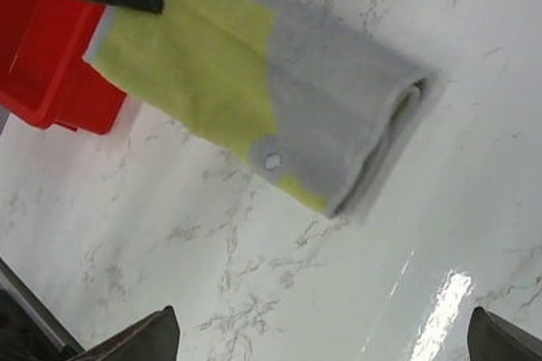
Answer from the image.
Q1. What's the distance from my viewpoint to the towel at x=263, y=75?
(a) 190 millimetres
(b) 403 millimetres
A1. (b) 403 millimetres

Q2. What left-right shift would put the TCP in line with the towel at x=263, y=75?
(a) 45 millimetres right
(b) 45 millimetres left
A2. (b) 45 millimetres left

